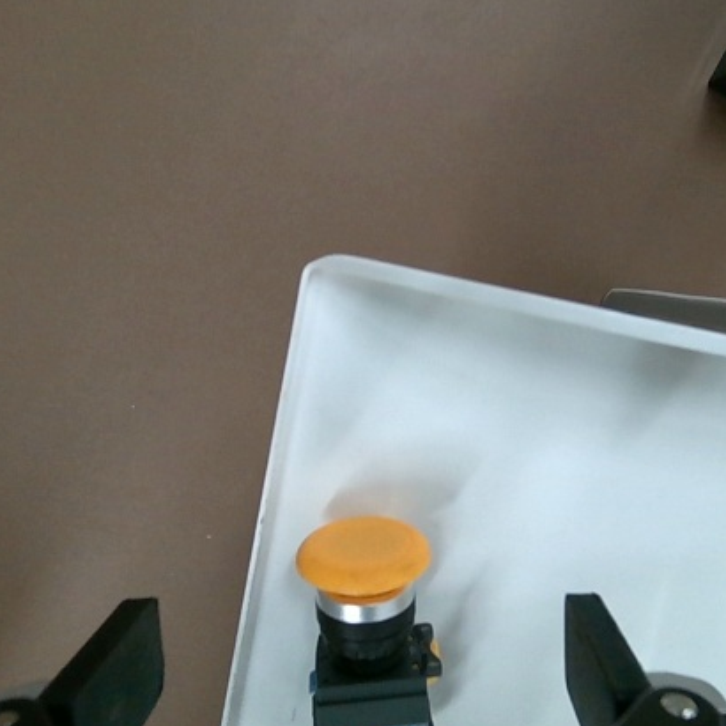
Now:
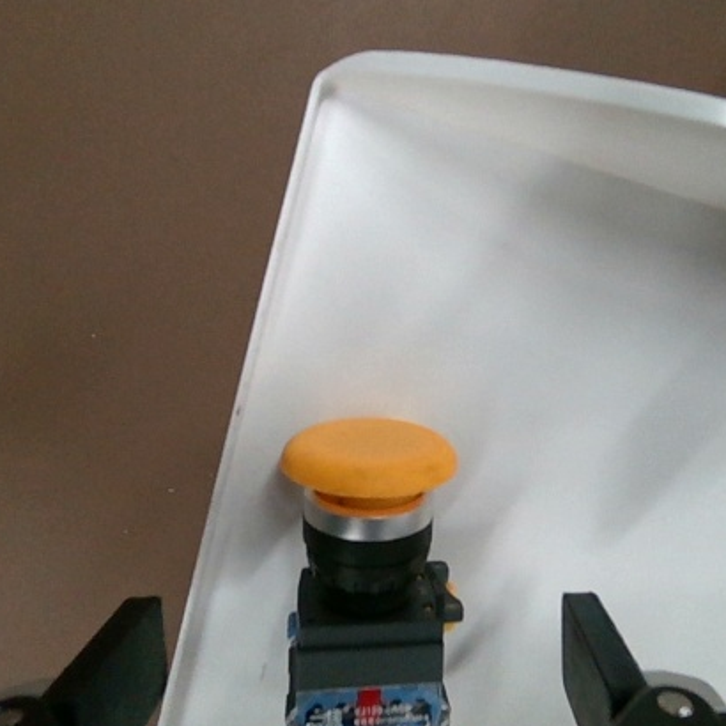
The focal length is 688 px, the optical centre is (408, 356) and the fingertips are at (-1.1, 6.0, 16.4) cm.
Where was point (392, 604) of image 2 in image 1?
[387, 664]
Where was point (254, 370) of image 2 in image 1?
[272, 490]
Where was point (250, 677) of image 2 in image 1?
[283, 719]
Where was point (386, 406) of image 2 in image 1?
[377, 506]
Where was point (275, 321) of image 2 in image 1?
[286, 454]
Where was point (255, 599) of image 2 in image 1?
[284, 660]
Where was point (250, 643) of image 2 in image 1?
[282, 694]
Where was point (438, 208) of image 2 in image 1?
[410, 352]
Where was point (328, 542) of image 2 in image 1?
[335, 624]
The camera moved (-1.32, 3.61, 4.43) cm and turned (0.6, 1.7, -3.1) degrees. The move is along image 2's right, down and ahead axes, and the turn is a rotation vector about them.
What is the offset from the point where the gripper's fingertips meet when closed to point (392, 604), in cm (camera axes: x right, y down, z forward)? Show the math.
Same point in image 1: (387, 664)
Lens distortion: small
With the camera's turn undone = (387, 664) rotated by (-0.6, -1.7, 3.1) degrees = (349, 671)
Disparity in y = 671 - 604 = 67 px
Pixels from centre = 671 - 356 = 315 px
Depth = (focal length × move down - pixels from centre × move ahead) / disparity = (688 × 3.61 - 315 × 4.43) / 67 = (2483.68 - 1395.45) / 67 = 1088.23 / 67 = 16.2 cm
Right of the camera = (x - centre x) × depth / focal length = (392 - 408) × 16.2 / 688 = -0.4 cm
Down from the camera = (y - centre y) × depth / focal length = (604 - 356) × 16.2 / 688 = 5.8 cm
Offset = (right, down, depth) - fingertips = (-0.4, 5.8, 16.2) - (-1.1, 6.0, 16.4) = (0.7, -0.2, -0.2) cm
If I closed now, would that point be between the fingertips? yes
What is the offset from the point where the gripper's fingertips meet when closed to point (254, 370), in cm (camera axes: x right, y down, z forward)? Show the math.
Same point in image 1: (272, 490)
Lens distortion: small
With the camera's turn undone = (272, 490) rotated by (-0.6, -1.7, 3.1) degrees = (243, 490)
Disparity in y = 490 - 370 = 120 px
Pixels from centre = 490 - 356 = 134 px
Depth = (focal length × move down - pixels from centre × move ahead) / disparity = (688 × 3.61 - 134 × 4.43) / 120 = (2483.68 - 593.62) / 120 = 1890.06 / 120 = 15.8 cm
Right of the camera = (x - centre x) × depth / focal length = (254 - 408) × 15.8 / 688 = -3.5 cm
Down from the camera = (y - centre y) × depth / focal length = (370 - 356) × 15.8 / 688 = 0.3 cm
Offset = (right, down, depth) - fingertips = (-3.5, 0.3, 15.8) - (-1.1, 6.0, 16.4) = (-2.4, -5.7, -0.6) cm
If I closed now, would that point be between the fingertips? no
